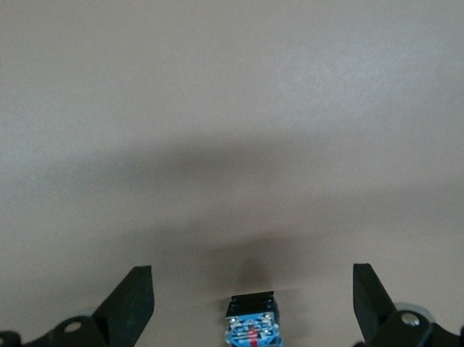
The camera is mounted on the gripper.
how far is the button @ column 253, row 343 in front of gripper along the direction its pointing
Answer in cm. Leave out the unit.
Answer: 5.2
Are the gripper and the button @ column 253, row 343 aligned to within 3 cm?
Answer: Nope
